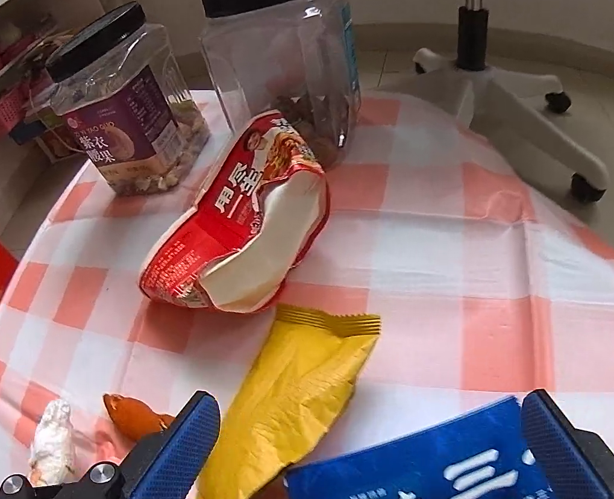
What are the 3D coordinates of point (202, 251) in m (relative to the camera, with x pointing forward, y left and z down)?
(0.216, 0.063, 0.000)

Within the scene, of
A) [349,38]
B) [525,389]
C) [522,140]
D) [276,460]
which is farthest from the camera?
[522,140]

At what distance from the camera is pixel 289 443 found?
0.458 ft

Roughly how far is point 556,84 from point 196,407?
89.8cm

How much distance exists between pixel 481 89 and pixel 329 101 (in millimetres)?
428

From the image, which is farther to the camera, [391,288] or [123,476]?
[391,288]

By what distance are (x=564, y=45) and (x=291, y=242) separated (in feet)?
3.706

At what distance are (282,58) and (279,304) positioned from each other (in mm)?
159

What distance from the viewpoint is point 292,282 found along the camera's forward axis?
233 millimetres

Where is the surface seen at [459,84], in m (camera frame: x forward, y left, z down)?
(0.545, -0.241, -0.286)

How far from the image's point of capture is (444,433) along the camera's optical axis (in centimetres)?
12.4

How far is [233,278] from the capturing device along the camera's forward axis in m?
0.187

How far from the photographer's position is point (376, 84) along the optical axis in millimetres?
881

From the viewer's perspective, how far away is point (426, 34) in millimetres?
932

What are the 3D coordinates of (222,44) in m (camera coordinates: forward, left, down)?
(0.220, 0.062, -0.138)

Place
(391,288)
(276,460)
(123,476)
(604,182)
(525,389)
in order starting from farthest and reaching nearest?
1. (604,182)
2. (391,288)
3. (525,389)
4. (276,460)
5. (123,476)

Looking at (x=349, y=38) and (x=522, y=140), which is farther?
(x=522, y=140)

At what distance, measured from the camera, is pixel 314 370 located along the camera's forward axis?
6.42 inches

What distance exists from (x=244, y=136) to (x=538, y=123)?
1.675ft

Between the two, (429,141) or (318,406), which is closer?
(318,406)

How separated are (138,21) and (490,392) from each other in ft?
1.162

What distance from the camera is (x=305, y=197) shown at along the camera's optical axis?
0.199 meters

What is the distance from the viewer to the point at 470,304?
19.5 centimetres
